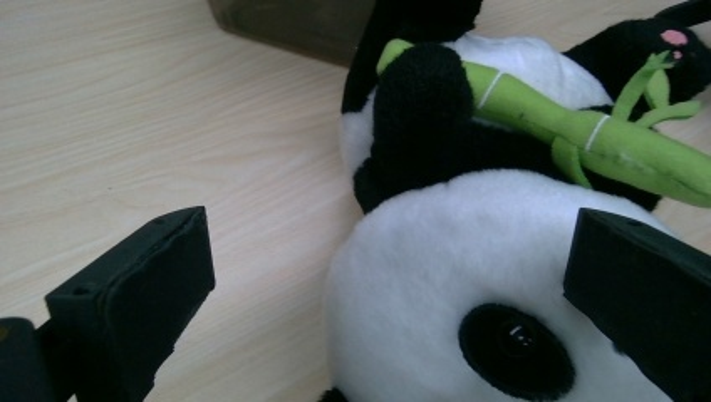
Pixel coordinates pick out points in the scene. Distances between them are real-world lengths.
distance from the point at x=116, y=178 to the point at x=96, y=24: 18.0 centimeters
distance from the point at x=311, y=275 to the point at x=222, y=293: 4.9 centimeters
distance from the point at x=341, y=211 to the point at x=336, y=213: 0.3 centimeters
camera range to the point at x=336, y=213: 22.8 centimeters
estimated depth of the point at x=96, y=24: 31.6 centimeters
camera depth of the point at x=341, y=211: 22.9 centimeters
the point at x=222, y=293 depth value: 19.7 centimeters
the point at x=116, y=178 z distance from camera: 23.2 centimeters
